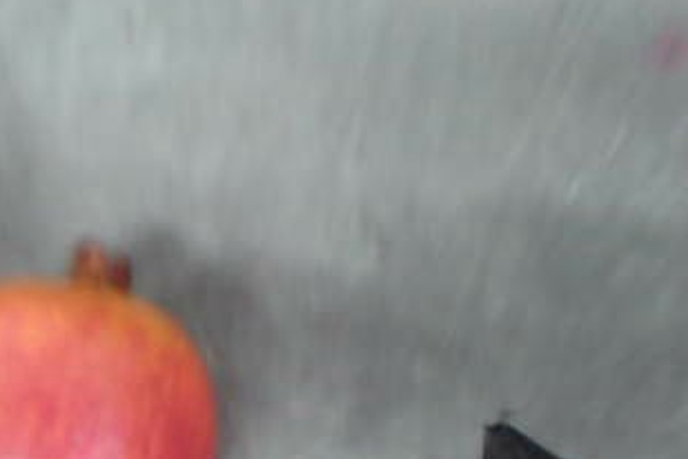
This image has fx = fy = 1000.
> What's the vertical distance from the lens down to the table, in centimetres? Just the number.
25.9
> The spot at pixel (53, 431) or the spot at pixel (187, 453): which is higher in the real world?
spot at pixel (53, 431)
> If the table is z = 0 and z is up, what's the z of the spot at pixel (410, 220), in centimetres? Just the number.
0.0
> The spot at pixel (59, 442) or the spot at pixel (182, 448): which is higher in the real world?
spot at pixel (59, 442)
